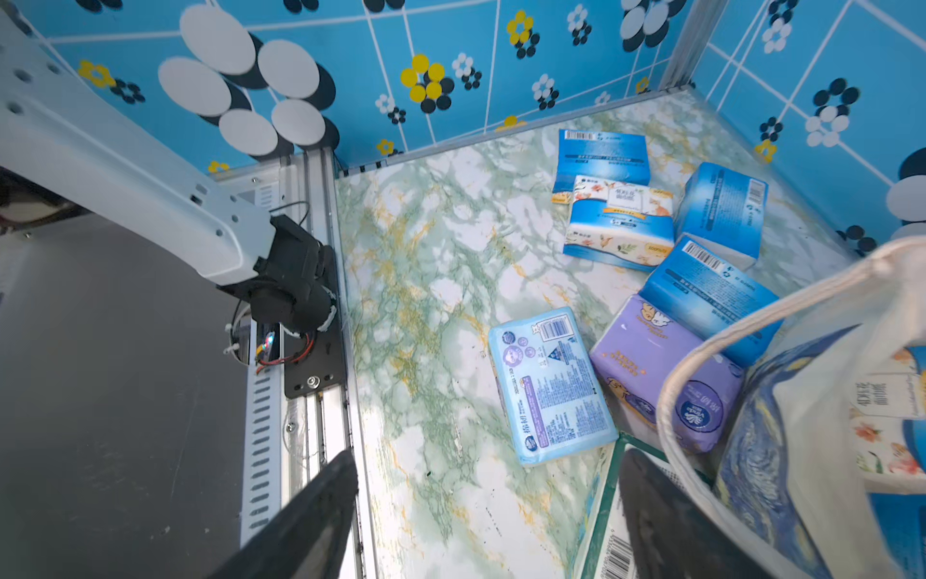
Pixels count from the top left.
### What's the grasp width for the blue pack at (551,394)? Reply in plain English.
The real-world width of the blue pack at (551,394) is close to 10.1 cm.

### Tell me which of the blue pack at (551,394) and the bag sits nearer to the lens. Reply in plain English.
The nearer to the camera, of the blue pack at (551,394) and the bag, is the bag.

